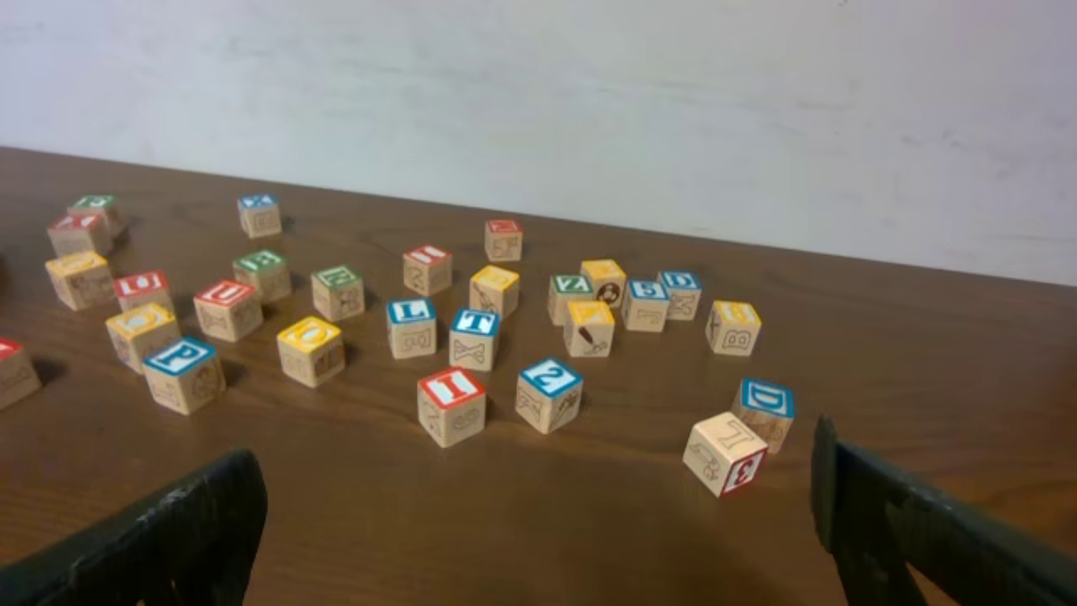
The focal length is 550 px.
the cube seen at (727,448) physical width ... 1.7in
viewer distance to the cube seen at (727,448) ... 11.7in
